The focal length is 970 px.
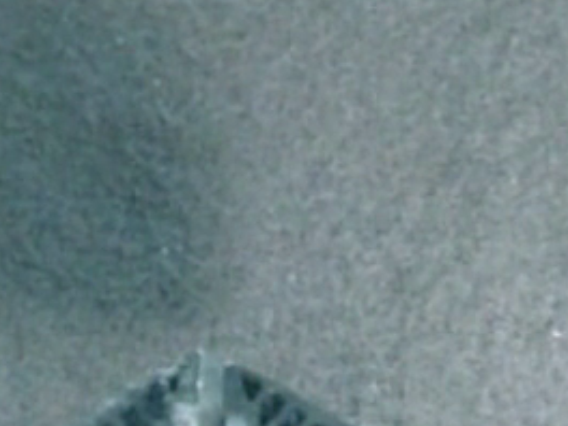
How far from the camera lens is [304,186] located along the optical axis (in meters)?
0.146

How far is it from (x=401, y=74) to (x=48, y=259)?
5.9cm

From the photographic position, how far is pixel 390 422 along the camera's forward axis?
151 millimetres

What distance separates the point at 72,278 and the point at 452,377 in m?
0.060

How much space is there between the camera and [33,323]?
147 millimetres

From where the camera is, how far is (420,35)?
0.143 metres

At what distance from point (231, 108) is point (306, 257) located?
25 millimetres

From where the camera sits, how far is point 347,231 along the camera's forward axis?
14.7 cm

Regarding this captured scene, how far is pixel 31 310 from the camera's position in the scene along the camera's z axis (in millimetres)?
147

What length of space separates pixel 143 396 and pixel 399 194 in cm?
5.0

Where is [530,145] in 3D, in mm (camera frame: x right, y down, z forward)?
(37, -10, 145)

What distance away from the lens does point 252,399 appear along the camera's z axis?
12.0 centimetres

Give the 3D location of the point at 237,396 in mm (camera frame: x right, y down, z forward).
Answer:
(-6, 23, 121)

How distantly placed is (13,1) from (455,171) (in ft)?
0.226

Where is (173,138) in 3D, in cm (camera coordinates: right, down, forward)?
(-1.6, -1.1, 14.4)

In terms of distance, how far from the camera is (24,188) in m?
0.145

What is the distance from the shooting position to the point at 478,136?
14.5cm
